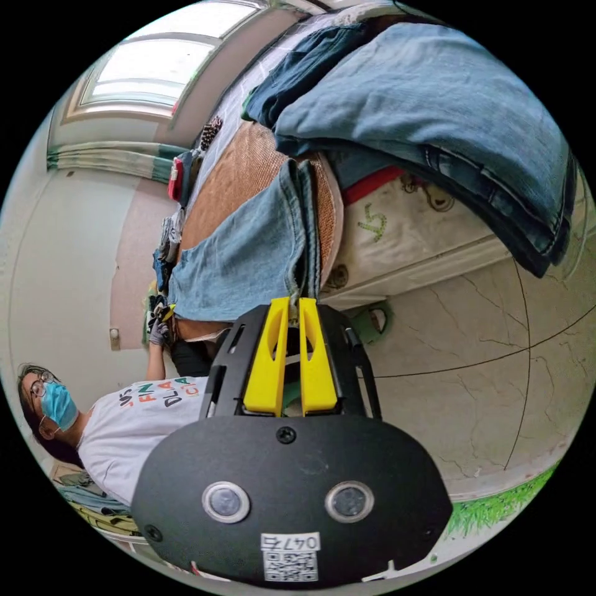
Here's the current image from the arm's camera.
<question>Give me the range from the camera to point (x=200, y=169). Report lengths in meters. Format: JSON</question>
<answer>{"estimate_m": 1.020}</answer>
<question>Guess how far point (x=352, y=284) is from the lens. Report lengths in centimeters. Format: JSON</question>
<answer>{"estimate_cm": 25.7}</answer>
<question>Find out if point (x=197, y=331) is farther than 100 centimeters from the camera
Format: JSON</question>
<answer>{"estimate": false}</answer>
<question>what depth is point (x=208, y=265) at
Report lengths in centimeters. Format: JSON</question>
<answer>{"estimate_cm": 61.0}</answer>
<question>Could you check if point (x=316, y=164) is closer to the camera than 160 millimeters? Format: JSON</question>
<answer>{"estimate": false}</answer>
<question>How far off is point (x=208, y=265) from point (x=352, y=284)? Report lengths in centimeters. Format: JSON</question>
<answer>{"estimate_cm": 57.2}</answer>
